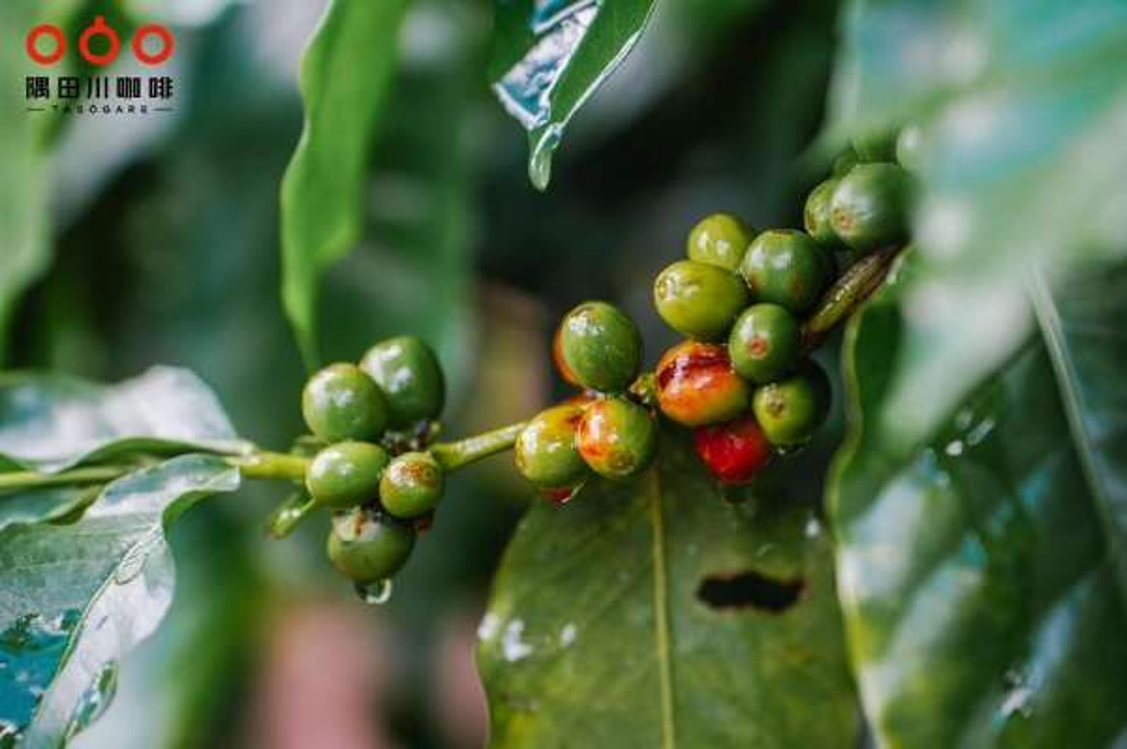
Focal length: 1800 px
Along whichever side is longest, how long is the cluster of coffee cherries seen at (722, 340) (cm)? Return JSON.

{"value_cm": 7.6}

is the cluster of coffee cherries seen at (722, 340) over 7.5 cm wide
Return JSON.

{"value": false}

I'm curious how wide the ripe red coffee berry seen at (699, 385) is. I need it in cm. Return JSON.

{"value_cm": 1.3}

